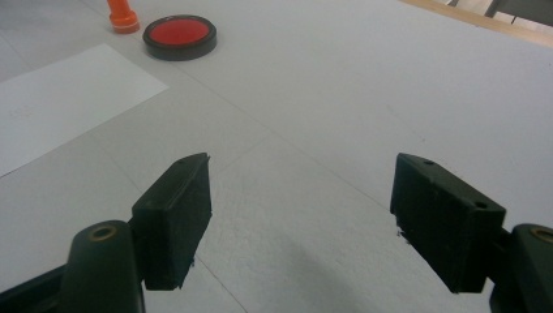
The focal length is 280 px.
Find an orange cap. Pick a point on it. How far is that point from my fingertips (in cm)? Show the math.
Where the fingertips would meet: pixel (298, 172), depth: about 11.2 cm
Orange cap: pixel (123, 18), depth: about 28.2 cm
Forward = object depth - fingertip depth = 28.2 - 11.2 = 17.0 cm
Right of the fingertips: about -16.2 cm
Down from the fingertips: about -14.4 cm
Straight-line distance = sqrt(forward^2 + right^2 + down^2) = sqrt(17.0^2 + (-16.2)^2 + (-14.4)^2) = 27.5 cm
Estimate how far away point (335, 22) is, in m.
0.321
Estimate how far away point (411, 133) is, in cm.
20.6
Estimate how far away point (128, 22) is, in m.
0.285
